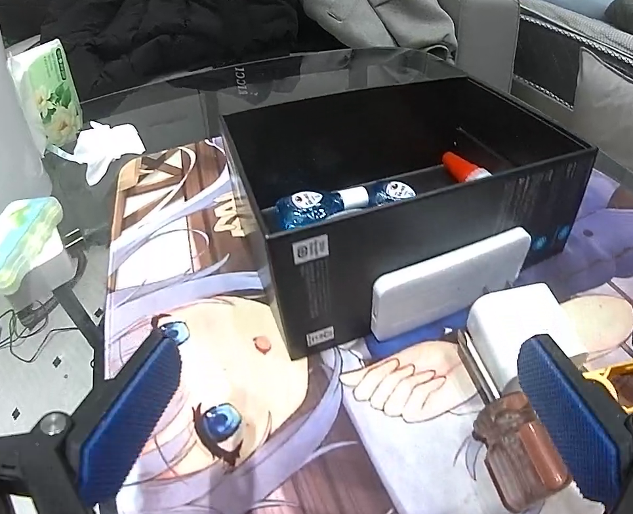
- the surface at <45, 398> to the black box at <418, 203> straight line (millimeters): 802
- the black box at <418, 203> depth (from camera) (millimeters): 145
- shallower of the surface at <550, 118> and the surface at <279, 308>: surface at <279, 308>
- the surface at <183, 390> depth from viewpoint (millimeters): 172
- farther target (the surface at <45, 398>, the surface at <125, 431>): surface at <45, 398>
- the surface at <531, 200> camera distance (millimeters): 171
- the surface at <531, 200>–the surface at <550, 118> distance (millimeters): 65
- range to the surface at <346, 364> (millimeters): 178
